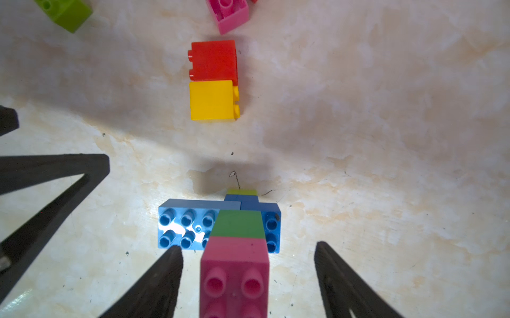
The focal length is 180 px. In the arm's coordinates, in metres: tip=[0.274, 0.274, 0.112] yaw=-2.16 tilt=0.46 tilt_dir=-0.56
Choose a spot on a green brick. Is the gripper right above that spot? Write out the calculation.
Green brick: at (238, 224)
Going straight down, the gripper lands at: (249, 254)
Error right in the image: about -0.008 m
Error up in the image: about 0.008 m
Image right, in the arm's axes = (cos(yaw), sin(yaw)) = (cos(-2.16), sin(-2.16)) = (-0.556, -0.831)
Image up, in the arm's axes = (-sin(yaw), cos(yaw)) = (0.831, -0.556)
Move = error right * image right + error up * image up = -0.008 * (-0.556, -0.831) + 0.008 * (0.831, -0.556) = (0.011, 0.002) m
New position = tip + move = (0.274, 0.274) + (0.011, 0.002) = (0.285, 0.276) m
Distance to move = sqrt(0.011^2 + 0.002^2) = 0.011 m
Lined up (within 0.02 m)? 0.011 < 0.02, so yes
